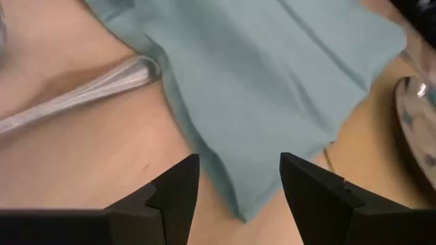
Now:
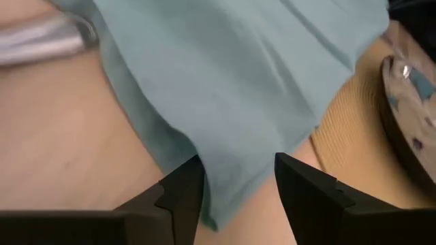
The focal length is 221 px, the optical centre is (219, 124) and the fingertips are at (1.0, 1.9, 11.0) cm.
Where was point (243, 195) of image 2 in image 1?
[268, 194]
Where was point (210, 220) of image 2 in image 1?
[239, 214]
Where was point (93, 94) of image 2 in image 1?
[158, 115]
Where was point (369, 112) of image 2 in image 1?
[382, 129]
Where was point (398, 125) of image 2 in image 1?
[407, 141]
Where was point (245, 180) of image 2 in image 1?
[268, 183]
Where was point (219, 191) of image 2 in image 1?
[245, 193]
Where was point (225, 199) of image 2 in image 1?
[250, 198]
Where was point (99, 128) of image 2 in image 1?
[164, 140]
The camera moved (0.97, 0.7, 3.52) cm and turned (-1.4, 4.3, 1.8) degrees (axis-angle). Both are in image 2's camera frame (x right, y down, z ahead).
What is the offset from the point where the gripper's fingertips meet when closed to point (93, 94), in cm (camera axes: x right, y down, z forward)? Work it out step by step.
In image 1: (158, 115)
Lens distortion: small
Without the rotation = (158, 115) rotated by (1.4, -4.3, -1.8) degrees = (139, 112)
Shift in x = 139 - 93 = 46 px
Pixels from centre = 139 - 219 = -80 px
Depth = (focal length * move right - pixels from centre * move ahead) / shift = (221 * 0.97 - (-80) * 3.52) / 46 = (214.37 - (-281.6)) / 46 = 495.97 / 46 = 10.8 cm
Right of the camera = (x - centre x) * depth / focal length = (93 - 219) * 10.8 / 221 = -6.2 cm
Down from the camera = (y - centre y) * depth / focal length = (94 - 124) * 10.8 / 221 = -1.5 cm
From the fingertips = (right, down, depth) - fingertips = (-6.2, -1.5, 10.8) - (1.0, 1.9, 11.0) = (-7.2, -3.4, -0.2) cm
Would closing now pinch that exact spot? no
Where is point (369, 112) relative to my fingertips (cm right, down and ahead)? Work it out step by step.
In image 1: (382, 129)
Lens distortion: small
Without the rotation = (382, 129) rotated by (1.4, -4.3, -1.8) degrees = (358, 119)
Shift in x = 358 - 369 = -11 px
Pixels from centre = 358 - 219 = 139 px
Depth = (focal length * move right - pixels from centre * move ahead) / shift = (221 * 0.97 - 139 * 3.52) / (-11) = (214.37 - 489.28) / (-11) = -274.91 / (-11) = 25.0 cm
Right of the camera = (x - centre x) * depth / focal length = (369 - 219) * 25.0 / 221 = 17.0 cm
Down from the camera = (y - centre y) * depth / focal length = (112 - 124) * 25.0 / 221 = -1.4 cm
From the fingertips = (right, down, depth) - fingertips = (17.0, -1.4, 25.0) - (1.0, 1.9, 11.0) = (16.0, -3.3, 14.0) cm
Would closing now pinch that exact spot? no
